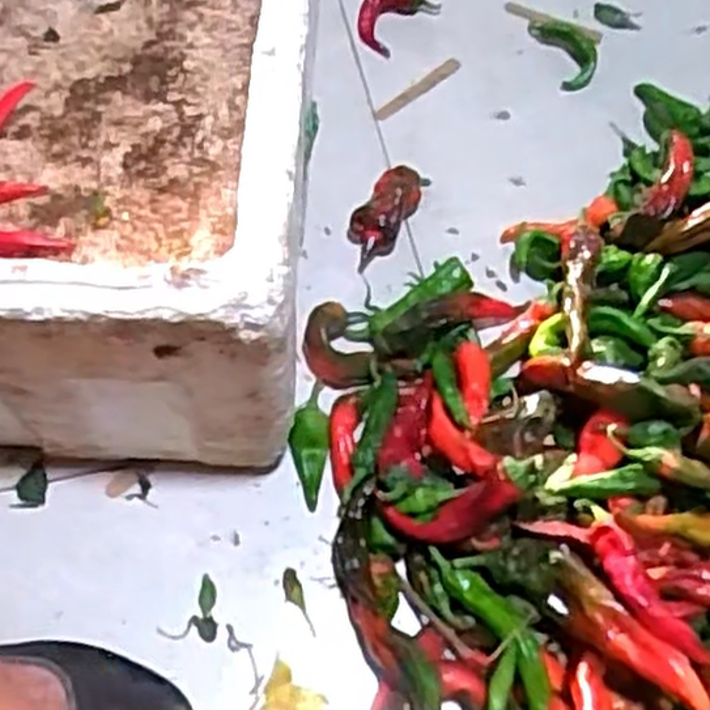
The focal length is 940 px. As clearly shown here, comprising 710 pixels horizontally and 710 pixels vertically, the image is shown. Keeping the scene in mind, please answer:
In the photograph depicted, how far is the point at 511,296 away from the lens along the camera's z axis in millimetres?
743

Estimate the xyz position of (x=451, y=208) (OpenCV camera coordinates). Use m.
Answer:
(0.080, -0.122, 0.782)

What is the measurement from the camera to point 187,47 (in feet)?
2.615

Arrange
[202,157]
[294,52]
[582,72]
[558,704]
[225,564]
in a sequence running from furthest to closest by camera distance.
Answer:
1. [582,72]
2. [202,157]
3. [225,564]
4. [558,704]
5. [294,52]

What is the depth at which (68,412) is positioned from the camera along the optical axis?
0.563 m

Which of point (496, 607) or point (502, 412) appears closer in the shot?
point (496, 607)

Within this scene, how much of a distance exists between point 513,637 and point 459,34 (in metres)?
0.552

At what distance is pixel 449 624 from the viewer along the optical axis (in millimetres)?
605

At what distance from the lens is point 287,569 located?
2.104 ft

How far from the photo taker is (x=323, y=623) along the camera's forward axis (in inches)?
24.93

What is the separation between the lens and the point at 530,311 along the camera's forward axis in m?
0.723

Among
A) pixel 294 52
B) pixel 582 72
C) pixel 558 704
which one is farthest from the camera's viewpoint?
pixel 582 72

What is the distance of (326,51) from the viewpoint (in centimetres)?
82.3

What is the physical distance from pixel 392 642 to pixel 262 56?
0.358 metres

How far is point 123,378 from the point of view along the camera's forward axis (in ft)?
1.672

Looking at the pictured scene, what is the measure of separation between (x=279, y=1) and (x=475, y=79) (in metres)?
0.352

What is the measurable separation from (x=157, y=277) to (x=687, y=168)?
18.47 inches

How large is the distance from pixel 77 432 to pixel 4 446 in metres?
0.086

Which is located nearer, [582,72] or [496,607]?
[496,607]

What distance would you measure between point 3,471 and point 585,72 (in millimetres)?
604

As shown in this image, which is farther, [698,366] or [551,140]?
[551,140]

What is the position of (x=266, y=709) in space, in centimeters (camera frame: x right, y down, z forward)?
(-5.6, 22.1, 60.7)

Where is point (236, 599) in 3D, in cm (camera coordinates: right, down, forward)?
(-7.9, 16.1, 63.2)
